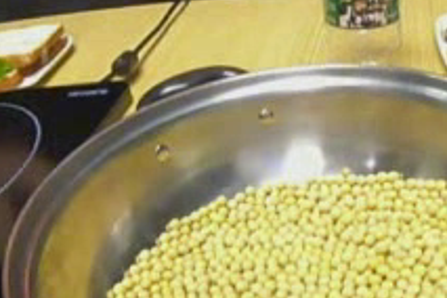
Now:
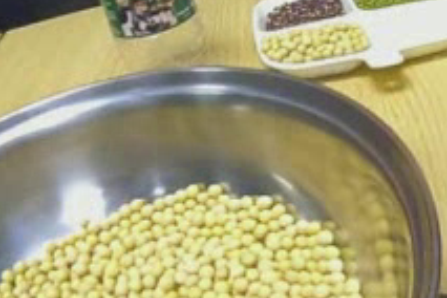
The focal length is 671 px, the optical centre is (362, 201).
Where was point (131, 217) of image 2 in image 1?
[342, 175]
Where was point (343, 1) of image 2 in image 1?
out of view
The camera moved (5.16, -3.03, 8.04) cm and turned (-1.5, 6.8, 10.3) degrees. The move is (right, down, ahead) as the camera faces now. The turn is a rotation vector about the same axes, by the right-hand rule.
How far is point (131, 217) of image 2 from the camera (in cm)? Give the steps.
Match in image 1: (342, 175)
Lens distortion: too large to triangulate
Estimated depth ≈ 32.0 cm
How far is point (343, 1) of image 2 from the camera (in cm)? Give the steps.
Match in image 1: out of view, so can't triangulate
Estimated depth ≈ 53.5 cm
